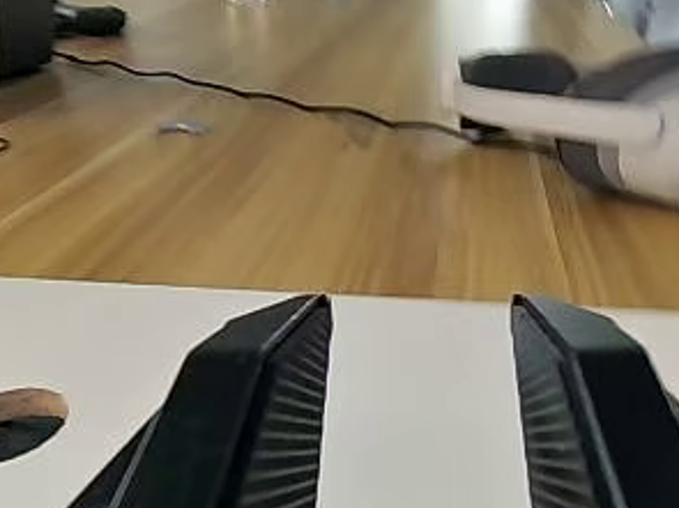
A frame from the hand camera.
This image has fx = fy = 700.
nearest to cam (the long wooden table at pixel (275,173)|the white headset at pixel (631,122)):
The white headset.
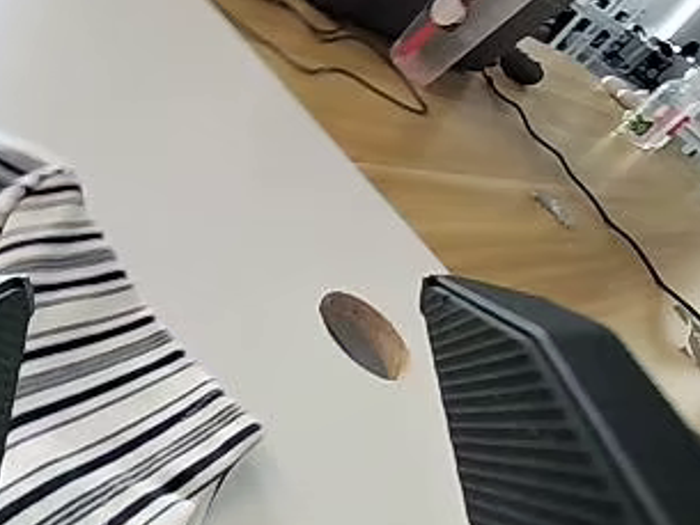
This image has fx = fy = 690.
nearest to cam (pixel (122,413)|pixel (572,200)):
Pixel (122,413).
